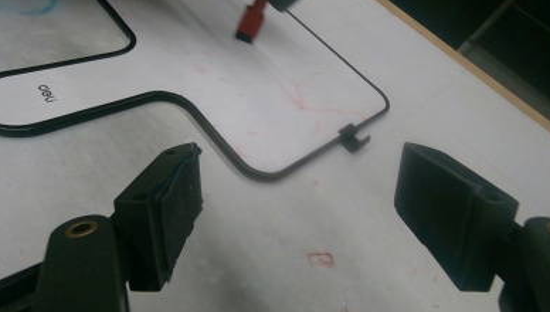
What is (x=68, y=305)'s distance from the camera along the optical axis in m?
0.046

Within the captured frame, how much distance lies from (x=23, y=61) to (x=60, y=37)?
0.029 m

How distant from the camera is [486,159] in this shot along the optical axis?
0.270 meters

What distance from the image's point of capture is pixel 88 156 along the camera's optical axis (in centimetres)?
14.6

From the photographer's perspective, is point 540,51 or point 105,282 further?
point 540,51

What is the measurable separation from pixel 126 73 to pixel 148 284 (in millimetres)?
149

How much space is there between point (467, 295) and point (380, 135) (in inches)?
4.60

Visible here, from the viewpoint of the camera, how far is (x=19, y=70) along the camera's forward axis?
0.517ft

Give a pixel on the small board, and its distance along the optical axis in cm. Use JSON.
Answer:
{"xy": [258, 91], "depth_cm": 21.2}

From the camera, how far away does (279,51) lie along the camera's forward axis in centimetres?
25.2

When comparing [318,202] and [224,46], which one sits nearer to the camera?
[318,202]

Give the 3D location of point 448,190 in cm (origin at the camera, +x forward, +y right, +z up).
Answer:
(7.9, 4.5, -0.9)

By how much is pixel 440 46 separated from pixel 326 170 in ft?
1.203

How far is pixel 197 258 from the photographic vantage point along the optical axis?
0.135 meters

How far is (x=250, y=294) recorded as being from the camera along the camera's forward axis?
0.133 meters

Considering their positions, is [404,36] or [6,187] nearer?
[6,187]

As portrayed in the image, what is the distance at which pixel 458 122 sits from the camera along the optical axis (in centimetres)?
29.1

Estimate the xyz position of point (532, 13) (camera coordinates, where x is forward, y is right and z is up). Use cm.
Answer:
(122.7, 103.2, 57.2)
